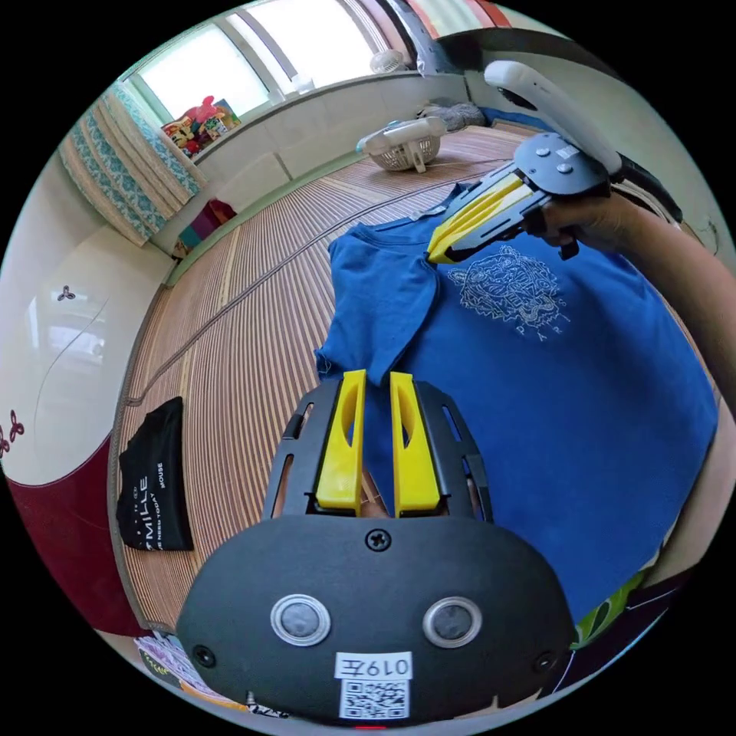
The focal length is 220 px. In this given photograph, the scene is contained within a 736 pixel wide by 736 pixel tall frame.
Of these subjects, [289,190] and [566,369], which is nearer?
[566,369]

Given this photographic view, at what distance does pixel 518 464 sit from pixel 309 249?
758 mm

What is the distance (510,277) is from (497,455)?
0.328 m

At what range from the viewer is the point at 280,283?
59.0cm

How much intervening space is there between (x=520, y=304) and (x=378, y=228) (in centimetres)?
42.6

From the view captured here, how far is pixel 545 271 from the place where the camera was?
32.9 centimetres

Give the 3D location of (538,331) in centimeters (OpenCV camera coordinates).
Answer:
(28.1, -7.1, 29.5)

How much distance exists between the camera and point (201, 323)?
71.4 cm

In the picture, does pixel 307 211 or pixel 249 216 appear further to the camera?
pixel 249 216

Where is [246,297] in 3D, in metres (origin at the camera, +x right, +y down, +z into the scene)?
(-0.432, -0.267, 0.650)

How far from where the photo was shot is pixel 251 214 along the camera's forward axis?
48.90 inches

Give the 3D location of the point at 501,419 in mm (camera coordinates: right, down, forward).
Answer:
(184, 64, 269)

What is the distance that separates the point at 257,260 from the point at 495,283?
87.4cm

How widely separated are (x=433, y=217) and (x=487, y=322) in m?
0.375

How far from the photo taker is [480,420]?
10.89 inches

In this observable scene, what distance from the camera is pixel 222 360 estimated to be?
54.1 centimetres

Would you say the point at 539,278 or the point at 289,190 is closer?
the point at 539,278

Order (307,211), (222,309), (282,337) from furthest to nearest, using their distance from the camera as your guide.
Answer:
(307,211) → (222,309) → (282,337)

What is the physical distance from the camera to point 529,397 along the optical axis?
267mm

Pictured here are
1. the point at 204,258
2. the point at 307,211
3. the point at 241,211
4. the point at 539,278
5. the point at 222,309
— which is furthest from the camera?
the point at 241,211

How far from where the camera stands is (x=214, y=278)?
0.869 m

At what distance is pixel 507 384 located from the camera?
284mm

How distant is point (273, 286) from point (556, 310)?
2.384 feet
